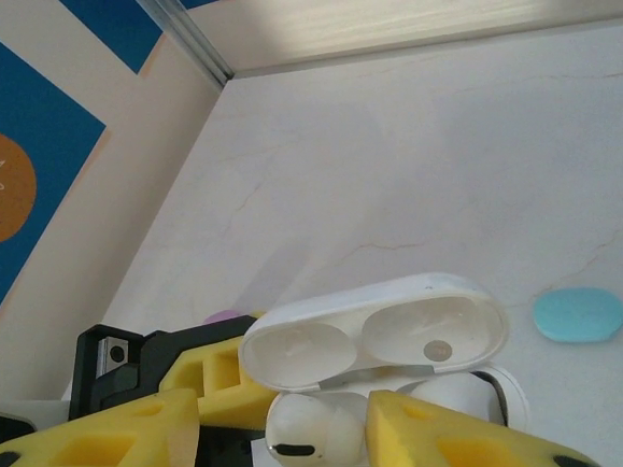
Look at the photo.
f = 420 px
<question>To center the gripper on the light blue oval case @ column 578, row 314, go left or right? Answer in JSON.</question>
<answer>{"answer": "right"}</answer>
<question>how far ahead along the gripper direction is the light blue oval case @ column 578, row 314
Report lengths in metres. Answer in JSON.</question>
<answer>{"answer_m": 0.205}</answer>
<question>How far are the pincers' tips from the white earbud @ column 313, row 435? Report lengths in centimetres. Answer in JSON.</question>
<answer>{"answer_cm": 0.9}</answer>
